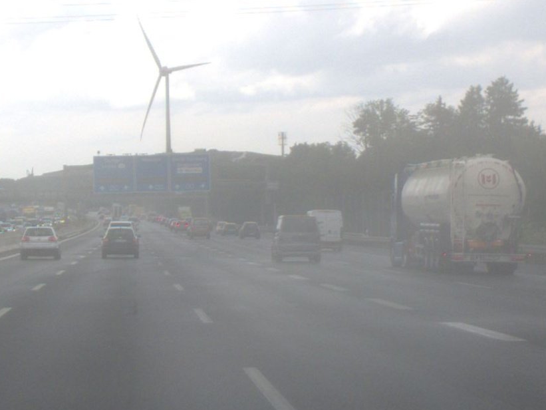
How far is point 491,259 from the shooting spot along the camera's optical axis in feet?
236

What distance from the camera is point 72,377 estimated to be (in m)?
23.5

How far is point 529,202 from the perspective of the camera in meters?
71.9

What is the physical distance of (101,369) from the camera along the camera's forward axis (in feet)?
81.8

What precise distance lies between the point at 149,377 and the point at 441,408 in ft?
15.8

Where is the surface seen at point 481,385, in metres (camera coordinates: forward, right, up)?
(22.71, 2.06, -1.78)

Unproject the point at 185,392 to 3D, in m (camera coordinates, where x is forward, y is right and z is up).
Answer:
(21.35, -0.82, -1.75)

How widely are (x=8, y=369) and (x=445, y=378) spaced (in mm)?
4747

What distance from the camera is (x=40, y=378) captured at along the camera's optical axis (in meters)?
23.4

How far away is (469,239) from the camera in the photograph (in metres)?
74.2

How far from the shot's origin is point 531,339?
32.0 metres

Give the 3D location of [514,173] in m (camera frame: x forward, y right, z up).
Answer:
(71.96, 7.55, 0.98)

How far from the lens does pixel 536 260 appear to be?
71999 millimetres

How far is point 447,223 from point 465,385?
5727cm

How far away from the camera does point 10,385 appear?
72.3 feet
